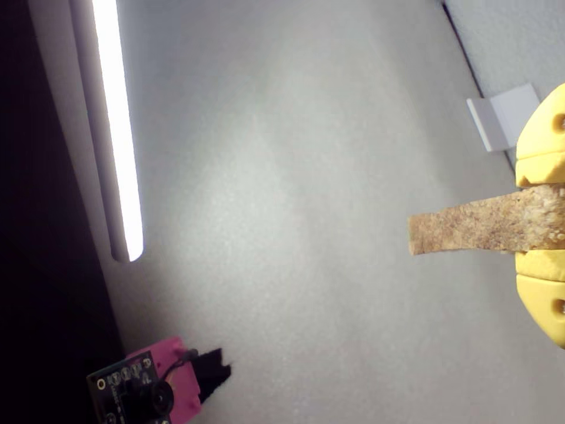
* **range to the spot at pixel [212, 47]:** 19.4 inches.
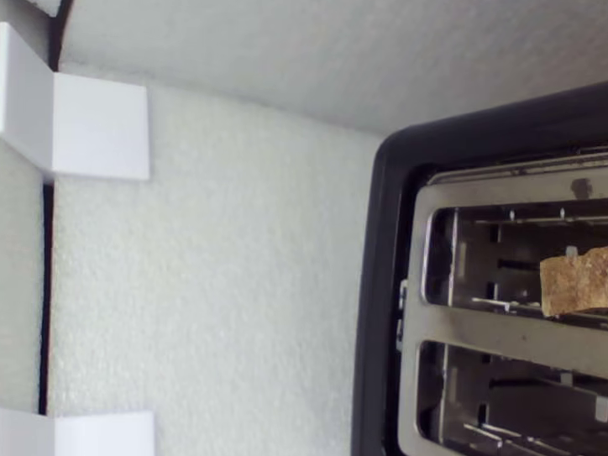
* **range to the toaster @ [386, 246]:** 16.2 inches.
